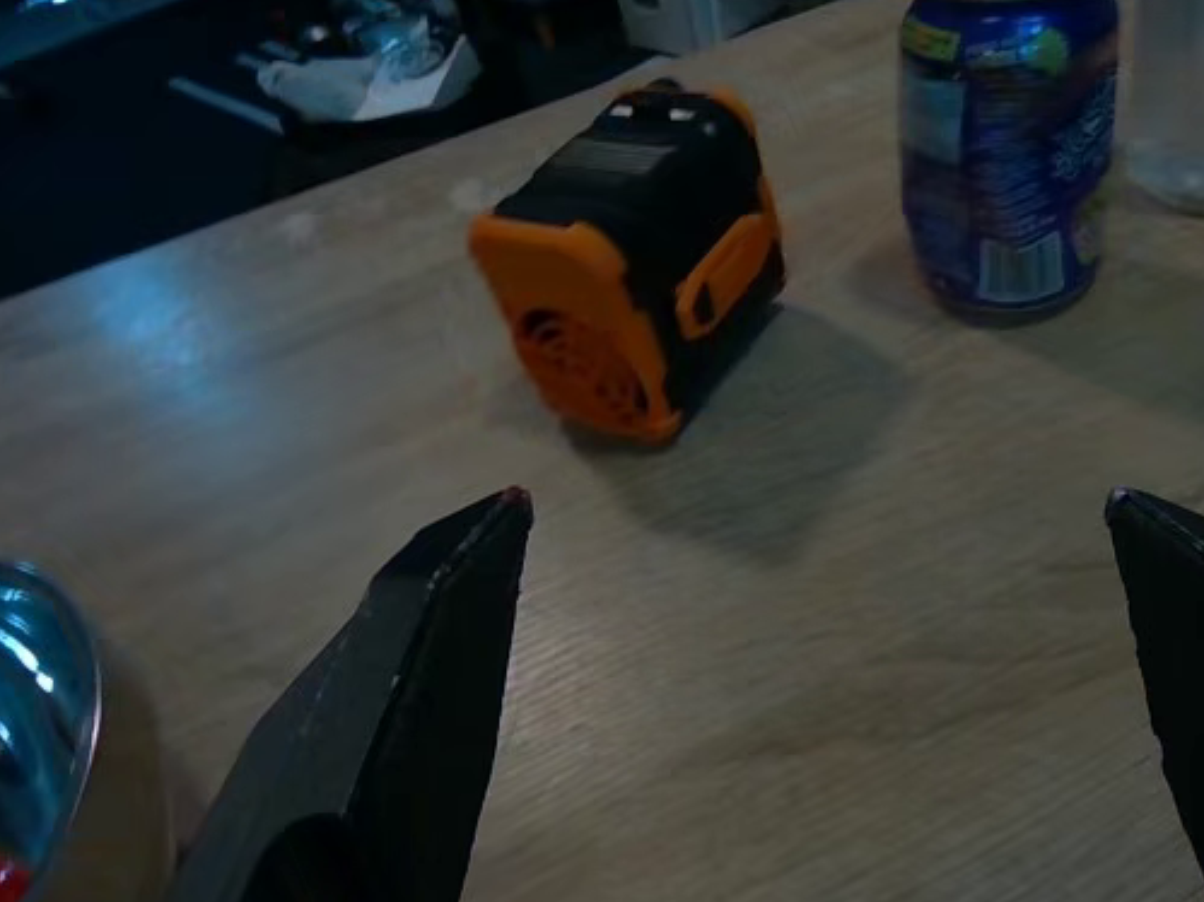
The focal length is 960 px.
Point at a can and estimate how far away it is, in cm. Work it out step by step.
Position in the image: (1012, 124)
Endpoints: (898, 126), (1113, 126)
Apparent size = 1113 - 898 = 215 px
True size ≈ 5.9 cm
Depth = focal length × true size / apparent size = 960 × 5.9 / 215 = 26.3 cm
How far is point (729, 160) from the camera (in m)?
0.26
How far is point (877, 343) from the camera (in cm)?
29.1
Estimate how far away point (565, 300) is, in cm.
23.9
